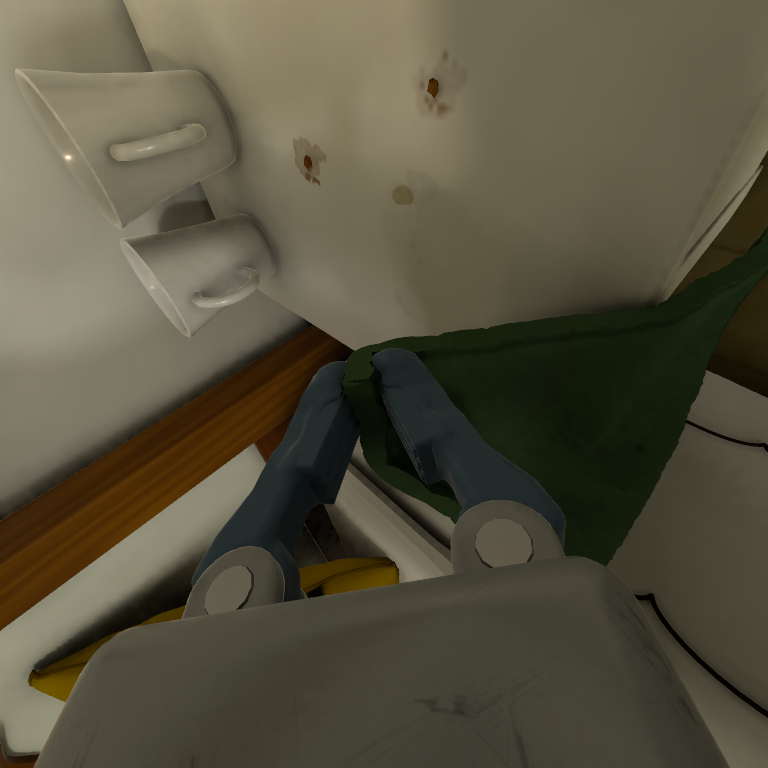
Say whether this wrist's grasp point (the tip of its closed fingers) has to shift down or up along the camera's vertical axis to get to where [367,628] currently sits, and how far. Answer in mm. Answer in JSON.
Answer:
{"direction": "down", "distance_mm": 30}

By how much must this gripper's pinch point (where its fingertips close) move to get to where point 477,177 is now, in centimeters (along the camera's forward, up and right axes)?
(2.9, 8.5, 4.3)

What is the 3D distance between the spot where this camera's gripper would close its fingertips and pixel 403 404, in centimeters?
2.9

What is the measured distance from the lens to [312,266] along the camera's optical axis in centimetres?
29.4

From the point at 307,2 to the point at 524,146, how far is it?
122 mm

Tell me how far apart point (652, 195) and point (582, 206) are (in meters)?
0.021

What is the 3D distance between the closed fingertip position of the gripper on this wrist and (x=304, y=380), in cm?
39.9

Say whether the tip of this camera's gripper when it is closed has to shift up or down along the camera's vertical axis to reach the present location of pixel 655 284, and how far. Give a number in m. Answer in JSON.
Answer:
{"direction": "up", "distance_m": 0.034}

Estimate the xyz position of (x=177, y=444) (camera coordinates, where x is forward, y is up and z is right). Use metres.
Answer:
(0.412, -0.068, -0.232)

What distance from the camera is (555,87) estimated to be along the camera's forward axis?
0.381ft

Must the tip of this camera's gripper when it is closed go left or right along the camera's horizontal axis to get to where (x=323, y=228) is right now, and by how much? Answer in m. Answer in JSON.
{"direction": "left", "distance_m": 0.037}

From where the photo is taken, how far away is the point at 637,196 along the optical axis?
0.117m

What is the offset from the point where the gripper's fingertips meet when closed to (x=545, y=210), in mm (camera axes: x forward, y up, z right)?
(17, 65, 66)

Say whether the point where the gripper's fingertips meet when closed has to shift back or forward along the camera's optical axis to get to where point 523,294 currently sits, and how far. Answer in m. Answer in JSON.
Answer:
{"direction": "forward", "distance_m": 0.046}

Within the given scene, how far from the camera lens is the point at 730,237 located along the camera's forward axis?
1.516 feet

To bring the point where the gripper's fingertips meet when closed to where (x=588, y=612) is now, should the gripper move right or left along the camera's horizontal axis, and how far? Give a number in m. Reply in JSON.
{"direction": "right", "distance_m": 0.026}

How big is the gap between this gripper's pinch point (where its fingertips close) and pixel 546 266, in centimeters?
9.2

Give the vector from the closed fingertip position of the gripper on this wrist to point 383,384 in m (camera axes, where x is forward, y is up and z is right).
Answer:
(-0.017, -0.001, 0.005)

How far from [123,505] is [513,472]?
18.18 inches

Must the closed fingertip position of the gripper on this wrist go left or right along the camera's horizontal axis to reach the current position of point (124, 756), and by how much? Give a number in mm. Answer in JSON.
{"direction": "left", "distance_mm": 23}
